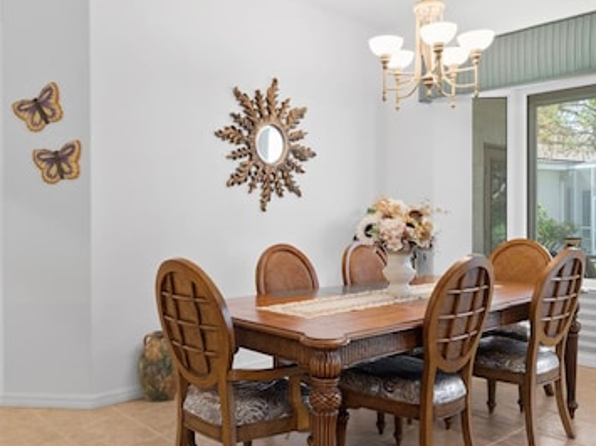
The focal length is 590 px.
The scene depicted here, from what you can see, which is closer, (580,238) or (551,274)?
(551,274)

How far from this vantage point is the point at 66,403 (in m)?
3.50

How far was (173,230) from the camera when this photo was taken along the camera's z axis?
397 centimetres

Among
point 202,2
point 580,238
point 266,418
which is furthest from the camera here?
point 580,238

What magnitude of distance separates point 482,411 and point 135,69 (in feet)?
9.86

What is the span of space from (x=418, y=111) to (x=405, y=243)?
2.73 m

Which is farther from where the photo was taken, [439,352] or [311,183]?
[311,183]

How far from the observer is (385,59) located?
322 centimetres

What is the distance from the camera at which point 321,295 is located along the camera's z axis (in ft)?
10.4

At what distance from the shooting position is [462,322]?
2566 millimetres

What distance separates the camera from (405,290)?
316 centimetres

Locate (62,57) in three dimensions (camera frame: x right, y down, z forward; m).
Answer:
(-1.46, -1.02, 3.50)

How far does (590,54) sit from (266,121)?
2328 millimetres

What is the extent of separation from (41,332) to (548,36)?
4.13 m

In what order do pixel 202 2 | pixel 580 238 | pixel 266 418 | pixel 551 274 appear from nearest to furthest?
pixel 266 418 → pixel 551 274 → pixel 202 2 → pixel 580 238

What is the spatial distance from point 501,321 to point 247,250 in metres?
1.97

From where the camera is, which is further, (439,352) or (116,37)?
(116,37)

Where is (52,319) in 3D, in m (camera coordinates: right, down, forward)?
(-1.52, 0.60, 3.53)

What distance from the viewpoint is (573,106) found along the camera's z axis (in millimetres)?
4962

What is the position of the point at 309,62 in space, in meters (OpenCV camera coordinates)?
(0.09, -1.35, 4.95)

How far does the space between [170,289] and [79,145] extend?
65.6 inches

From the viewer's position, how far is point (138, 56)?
374 centimetres

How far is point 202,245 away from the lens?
4.14 metres
